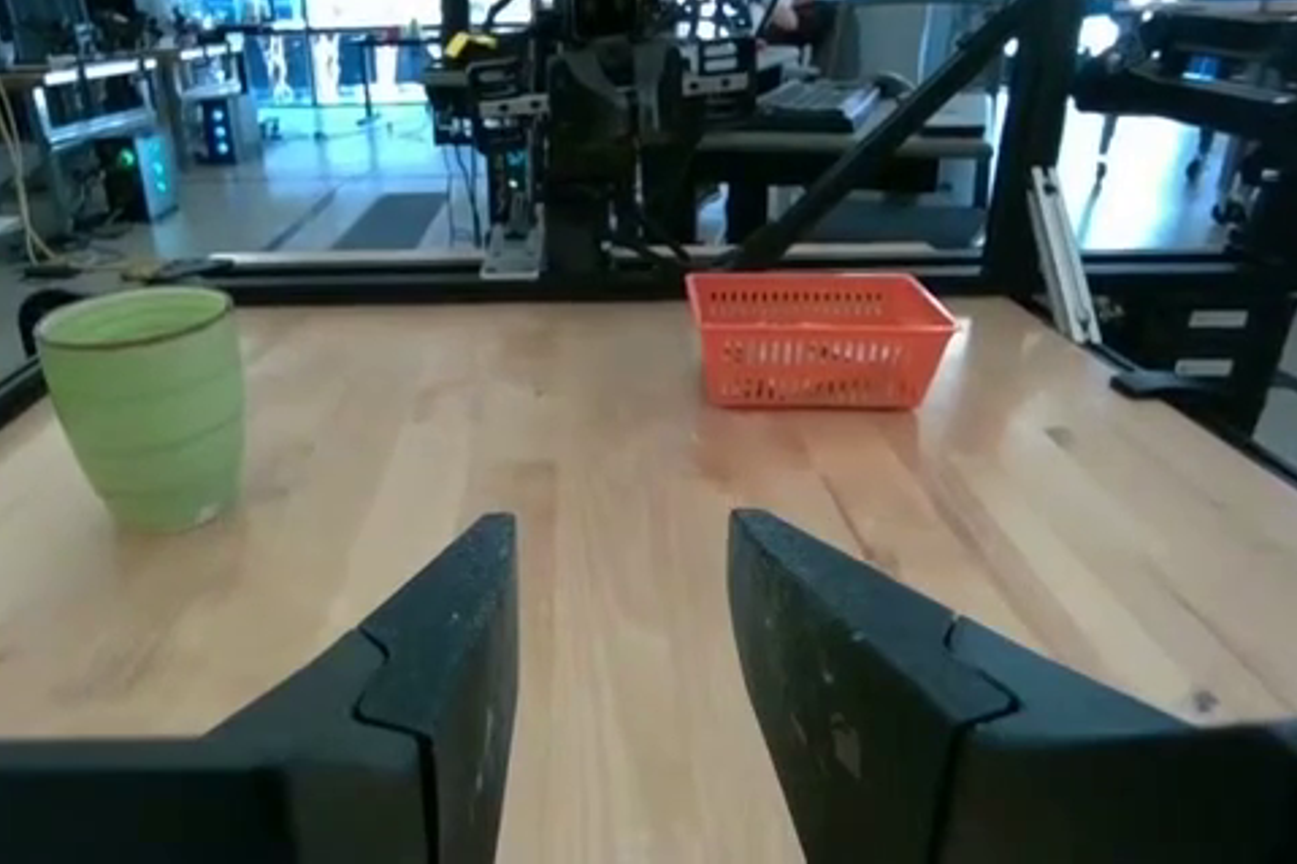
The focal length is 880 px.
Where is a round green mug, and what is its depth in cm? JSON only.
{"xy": [150, 404], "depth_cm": 38.9}
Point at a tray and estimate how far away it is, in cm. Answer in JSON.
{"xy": [821, 334], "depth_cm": 51.1}
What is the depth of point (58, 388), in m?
0.39
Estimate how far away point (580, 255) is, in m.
0.74
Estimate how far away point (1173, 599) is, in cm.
35.7
